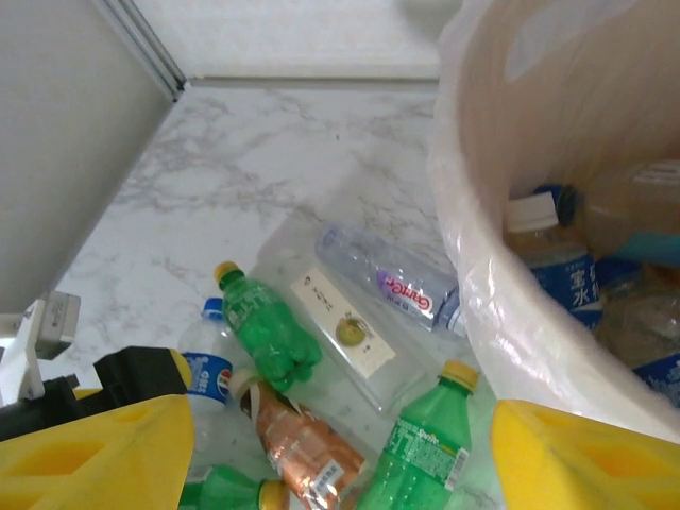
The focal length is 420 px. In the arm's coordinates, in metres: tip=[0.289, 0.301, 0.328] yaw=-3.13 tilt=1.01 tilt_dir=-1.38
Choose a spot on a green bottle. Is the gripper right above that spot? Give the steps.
Green bottle: pixel (426, 452)
Going straight down, the gripper lands at: (441, 487)
Error right in the picture ~ -0.007 m
Error up in the picture ~ 0.023 m
Picture right, in the arm's axes = (cos(yaw), sin(yaw)) = (cos(-3.13), sin(-3.13)) = (-1.000, -0.012)
Picture up, in the arm's axes = (-sin(yaw), cos(yaw)) = (0.012, -1.000)
Move = error right * picture right + error up * picture up = -0.007 * (-1.000, -0.012) + 0.023 * (0.012, -1.000) = (0.007, -0.023) m
Goal = tip + move = (0.289, 0.301) + (0.007, -0.023) = (0.296, 0.278) m
Distance to move = sqrt(0.007**2 + (-0.023)**2) = 0.024 m
Lined up (within 0.02 m)? 0.024 >= 0.02, so no
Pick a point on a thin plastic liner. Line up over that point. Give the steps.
Thin plastic liner: pixel (558, 90)
Going straight down, the gripper lands at: (441, 487)
Error right in the picture ~ 0.102 m
Error up in the picture ~ 0.184 m
Picture right, in the arm's axes = (cos(yaw), sin(yaw)) = (cos(-3.13), sin(-3.13)) = (-1.000, -0.012)
Picture up, in the arm's axes = (-sin(yaw), cos(yaw)) = (0.012, -1.000)
Move = error right * picture right + error up * picture up = 0.102 * (-1.000, -0.012) + 0.184 * (0.012, -1.000) = (-0.100, -0.185) m
Goal = tip + move = (0.289, 0.301) + (-0.100, -0.185) = (0.189, 0.116) m
Distance to move = sqrt((-0.100)**2 + (-0.185)**2) = 0.210 m
Lined up before moving (within 0.02 m)? 0.210 >= 0.02, so no
